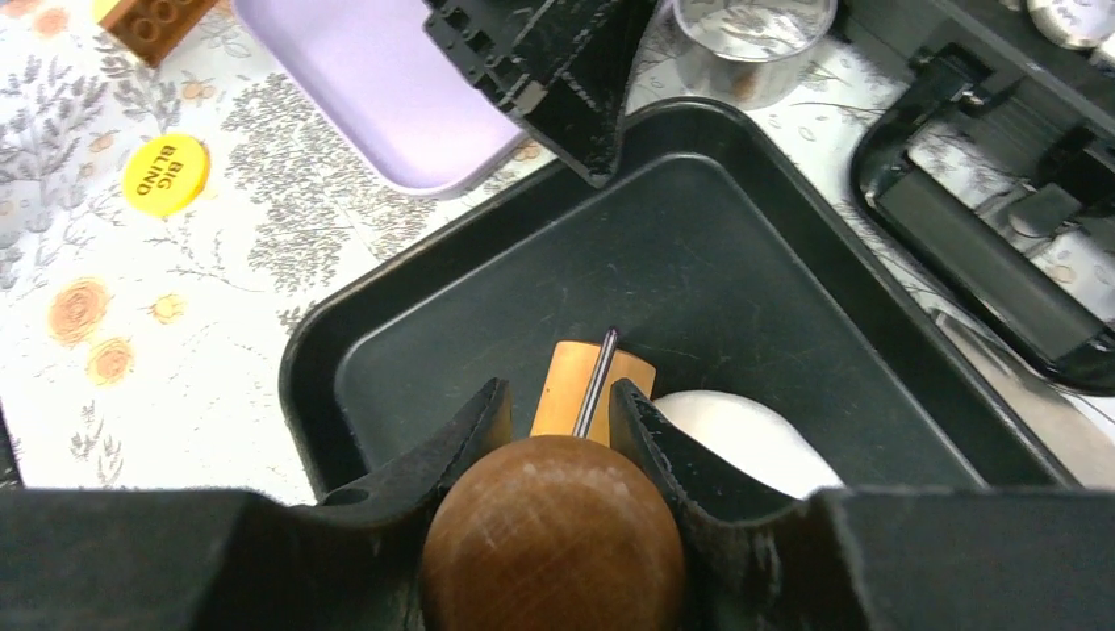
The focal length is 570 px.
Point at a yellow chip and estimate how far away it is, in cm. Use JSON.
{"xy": [165, 170], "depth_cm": 31.7}
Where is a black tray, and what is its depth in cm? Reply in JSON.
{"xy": [434, 330], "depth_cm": 26.8}
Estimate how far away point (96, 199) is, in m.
0.326
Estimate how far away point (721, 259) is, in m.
0.255
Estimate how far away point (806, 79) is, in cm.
27.8
